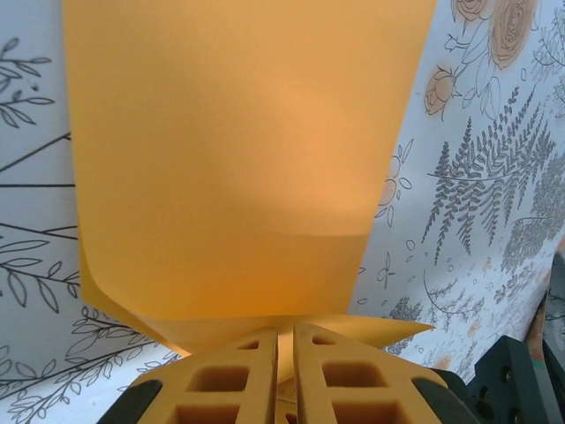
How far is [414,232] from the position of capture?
161 millimetres

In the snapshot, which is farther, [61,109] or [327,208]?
[327,208]

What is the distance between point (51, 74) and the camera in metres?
0.061

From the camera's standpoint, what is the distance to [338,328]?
0.103 meters

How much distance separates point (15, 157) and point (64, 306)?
0.034 metres

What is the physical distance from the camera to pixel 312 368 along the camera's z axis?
0.221ft

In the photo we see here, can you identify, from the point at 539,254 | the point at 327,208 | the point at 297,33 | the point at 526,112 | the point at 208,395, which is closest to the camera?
the point at 208,395

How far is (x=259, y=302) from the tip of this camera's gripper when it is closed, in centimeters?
2.0

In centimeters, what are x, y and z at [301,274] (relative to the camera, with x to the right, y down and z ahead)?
(0.8, 2.1, 11.9)

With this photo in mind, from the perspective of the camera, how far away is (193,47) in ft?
0.241

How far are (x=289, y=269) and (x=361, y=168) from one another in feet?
0.141

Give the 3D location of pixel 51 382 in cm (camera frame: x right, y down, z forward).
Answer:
(-5.3, 4.0, 8.0)

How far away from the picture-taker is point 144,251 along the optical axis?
3.26 inches

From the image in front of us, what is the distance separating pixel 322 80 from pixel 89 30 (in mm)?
58

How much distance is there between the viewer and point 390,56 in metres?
0.111

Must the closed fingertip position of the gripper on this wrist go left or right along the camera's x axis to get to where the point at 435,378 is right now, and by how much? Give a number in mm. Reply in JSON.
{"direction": "right", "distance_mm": 27}

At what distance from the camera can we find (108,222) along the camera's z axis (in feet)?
0.248

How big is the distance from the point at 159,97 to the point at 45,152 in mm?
24

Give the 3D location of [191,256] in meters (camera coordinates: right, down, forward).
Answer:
(-0.023, 0.012, 0.091)

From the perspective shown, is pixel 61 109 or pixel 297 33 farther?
pixel 297 33

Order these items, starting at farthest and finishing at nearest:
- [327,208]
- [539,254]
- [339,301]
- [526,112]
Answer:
1. [539,254]
2. [526,112]
3. [339,301]
4. [327,208]

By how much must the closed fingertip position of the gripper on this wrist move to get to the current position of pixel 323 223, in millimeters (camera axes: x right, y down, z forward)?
(13, -31, 24)

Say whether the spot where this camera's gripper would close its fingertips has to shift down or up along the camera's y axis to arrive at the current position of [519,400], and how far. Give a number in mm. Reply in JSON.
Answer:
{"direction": "down", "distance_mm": 29}

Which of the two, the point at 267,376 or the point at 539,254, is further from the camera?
the point at 539,254

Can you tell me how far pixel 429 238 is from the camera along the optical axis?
17.3cm

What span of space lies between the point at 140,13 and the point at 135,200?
0.037 m

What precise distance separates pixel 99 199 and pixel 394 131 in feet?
0.326
